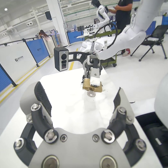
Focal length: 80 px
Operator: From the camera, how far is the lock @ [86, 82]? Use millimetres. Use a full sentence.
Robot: In this image, the depth of the lock @ [86, 82] is roughly 179 mm.
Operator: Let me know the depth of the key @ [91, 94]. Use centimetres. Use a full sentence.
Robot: The key @ [91, 94] lies at roughly 16.5 cm from the camera.
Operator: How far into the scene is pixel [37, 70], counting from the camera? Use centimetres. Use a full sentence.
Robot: Relative to the camera, pixel [37, 70] sits at a depth of 285.5 cm.
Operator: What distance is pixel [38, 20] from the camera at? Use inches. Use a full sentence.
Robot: Seen from the camera, pixel [38, 20] lies at a depth of 167.7 in.
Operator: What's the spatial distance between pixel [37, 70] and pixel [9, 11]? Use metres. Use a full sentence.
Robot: A string stretched from pixel [37, 70] to pixel [9, 11] would measure 3.805 m.
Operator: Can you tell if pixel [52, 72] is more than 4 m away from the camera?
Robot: No.
